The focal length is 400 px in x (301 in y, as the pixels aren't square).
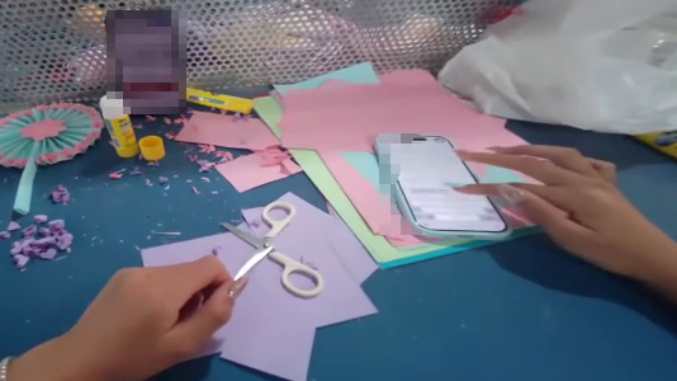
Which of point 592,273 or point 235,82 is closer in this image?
point 592,273

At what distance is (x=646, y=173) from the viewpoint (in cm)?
51.1

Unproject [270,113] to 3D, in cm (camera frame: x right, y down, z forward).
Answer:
(-7.9, -12.4, 47.9)

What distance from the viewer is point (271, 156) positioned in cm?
42.3

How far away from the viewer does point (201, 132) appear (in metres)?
0.437

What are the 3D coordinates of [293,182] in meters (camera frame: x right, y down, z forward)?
(-0.044, -0.009, 0.404)

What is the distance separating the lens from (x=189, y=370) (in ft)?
0.866

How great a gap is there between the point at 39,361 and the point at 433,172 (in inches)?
14.21

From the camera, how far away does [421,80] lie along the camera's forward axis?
1.898 ft

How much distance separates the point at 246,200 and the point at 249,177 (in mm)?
39

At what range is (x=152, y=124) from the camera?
17.09 inches

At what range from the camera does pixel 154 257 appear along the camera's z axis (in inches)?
12.26

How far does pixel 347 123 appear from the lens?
0.480 metres

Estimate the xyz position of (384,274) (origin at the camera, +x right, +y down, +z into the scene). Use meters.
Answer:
(0.029, 0.082, 0.346)

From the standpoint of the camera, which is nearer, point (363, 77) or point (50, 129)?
point (50, 129)

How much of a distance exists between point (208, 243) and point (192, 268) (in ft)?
0.308

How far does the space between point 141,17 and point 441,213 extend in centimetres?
41.7

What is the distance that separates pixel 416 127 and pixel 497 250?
0.623 feet

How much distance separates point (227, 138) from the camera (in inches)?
17.11

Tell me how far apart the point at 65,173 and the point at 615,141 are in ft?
1.923
